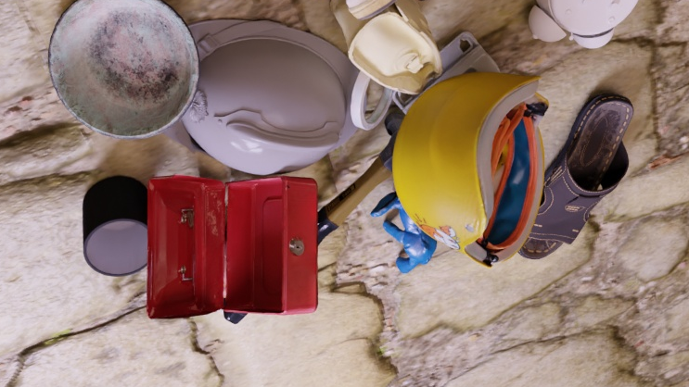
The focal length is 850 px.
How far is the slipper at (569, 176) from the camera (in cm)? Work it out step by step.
Opposite edges: (626, 97), (533, 258)
True size across the line of sight ≈ 25.4 cm
Size in the image = sqrt((626 - 533)^2 + (258 - 97)^2) = 186 px
Depth = focal length * true size / size in the image = 850 * 25.4 / 186 = 116.1 cm
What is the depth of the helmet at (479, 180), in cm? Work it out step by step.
Opposite edges: (487, 72), (487, 266)
True size across the line of sight ≈ 21.7 cm
Size in the image = 266 - 72 = 194 px
Depth = focal length * true size / size in the image = 850 * 21.7 / 194 = 95.1 cm
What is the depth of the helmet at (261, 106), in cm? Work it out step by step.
Opposite edges: (168, 131), (357, 131)
True size across the line of sight ≈ 20.7 cm
Size in the image = 357 - 168 = 189 px
Depth = focal length * true size / size in the image = 850 * 20.7 / 189 = 93.1 cm
